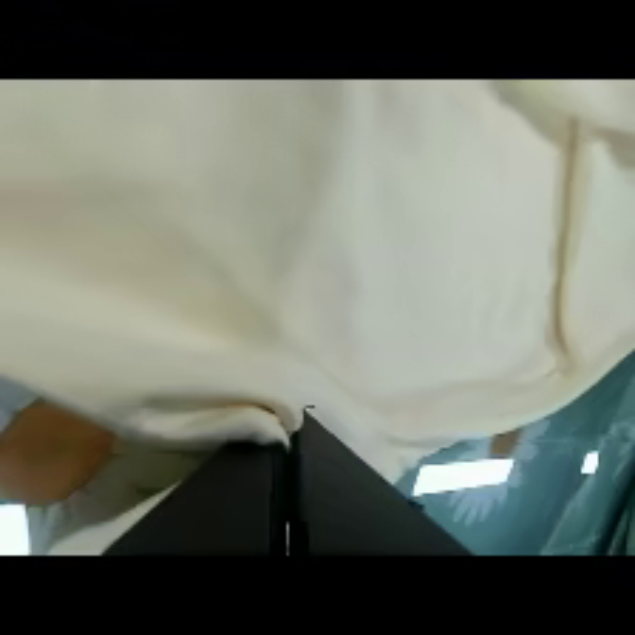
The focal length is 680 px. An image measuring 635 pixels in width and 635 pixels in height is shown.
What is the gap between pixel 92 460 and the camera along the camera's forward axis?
218mm

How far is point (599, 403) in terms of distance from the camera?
0.536m

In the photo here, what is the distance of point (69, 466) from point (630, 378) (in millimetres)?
497

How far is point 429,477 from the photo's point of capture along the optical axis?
0.388 meters

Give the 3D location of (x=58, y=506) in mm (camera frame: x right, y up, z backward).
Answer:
(-75, -56, -214)

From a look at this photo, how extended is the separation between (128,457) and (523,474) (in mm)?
342

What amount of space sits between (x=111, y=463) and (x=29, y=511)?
1.13 inches

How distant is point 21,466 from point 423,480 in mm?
244

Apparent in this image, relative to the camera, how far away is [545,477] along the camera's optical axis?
0.517 meters

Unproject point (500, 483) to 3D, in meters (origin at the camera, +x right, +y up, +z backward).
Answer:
(0.139, -0.105, -0.462)

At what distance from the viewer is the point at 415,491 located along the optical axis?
1.260ft

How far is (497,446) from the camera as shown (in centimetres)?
43.6

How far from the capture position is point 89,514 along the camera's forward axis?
0.736 feet

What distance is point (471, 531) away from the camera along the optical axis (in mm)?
456

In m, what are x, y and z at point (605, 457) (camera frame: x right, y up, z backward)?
(0.272, -0.113, -0.598)

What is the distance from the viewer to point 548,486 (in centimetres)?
52.7

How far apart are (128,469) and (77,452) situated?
21 millimetres
